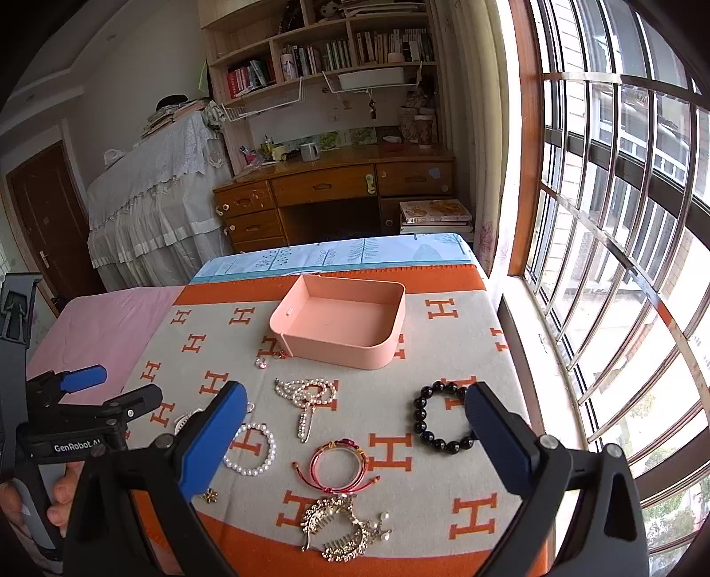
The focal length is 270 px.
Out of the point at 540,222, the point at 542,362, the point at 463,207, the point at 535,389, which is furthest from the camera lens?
the point at 463,207

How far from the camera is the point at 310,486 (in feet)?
0.782

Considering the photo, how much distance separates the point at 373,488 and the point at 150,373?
433mm

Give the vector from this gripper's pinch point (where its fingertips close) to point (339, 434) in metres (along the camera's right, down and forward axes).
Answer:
(-0.020, 0.109, 0.153)

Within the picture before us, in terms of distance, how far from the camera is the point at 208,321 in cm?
47.4

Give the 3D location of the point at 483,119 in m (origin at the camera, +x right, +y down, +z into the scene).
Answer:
(0.338, -0.493, 0.534)

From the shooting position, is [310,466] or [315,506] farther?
[310,466]

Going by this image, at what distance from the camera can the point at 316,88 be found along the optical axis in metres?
1.206

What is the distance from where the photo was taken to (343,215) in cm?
153.4

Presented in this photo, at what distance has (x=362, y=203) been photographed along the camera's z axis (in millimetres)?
1438

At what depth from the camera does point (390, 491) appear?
22.4 centimetres

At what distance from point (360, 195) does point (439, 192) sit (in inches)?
13.63

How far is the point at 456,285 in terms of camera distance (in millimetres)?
440

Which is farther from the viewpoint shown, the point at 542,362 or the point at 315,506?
the point at 542,362

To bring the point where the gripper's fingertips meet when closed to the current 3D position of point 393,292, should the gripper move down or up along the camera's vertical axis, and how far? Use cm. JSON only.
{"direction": "up", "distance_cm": 5.6}

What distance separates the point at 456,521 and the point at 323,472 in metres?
0.148

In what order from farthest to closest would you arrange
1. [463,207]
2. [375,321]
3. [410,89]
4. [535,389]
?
1. [410,89]
2. [463,207]
3. [535,389]
4. [375,321]

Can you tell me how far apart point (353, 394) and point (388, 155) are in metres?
1.065

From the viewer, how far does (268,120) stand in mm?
1349

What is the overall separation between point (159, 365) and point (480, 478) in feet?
1.735

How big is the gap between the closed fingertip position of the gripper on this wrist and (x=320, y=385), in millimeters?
222

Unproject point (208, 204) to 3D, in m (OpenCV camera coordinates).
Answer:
(-0.819, -0.560, 1.272)

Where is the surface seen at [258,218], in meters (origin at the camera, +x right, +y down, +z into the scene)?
(-0.494, -0.446, 1.271)

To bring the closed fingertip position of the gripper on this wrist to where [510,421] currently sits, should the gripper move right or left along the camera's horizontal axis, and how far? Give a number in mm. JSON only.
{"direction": "right", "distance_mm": 51}

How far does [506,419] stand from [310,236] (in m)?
1.567

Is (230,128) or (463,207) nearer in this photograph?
(463,207)

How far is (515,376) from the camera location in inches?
11.57
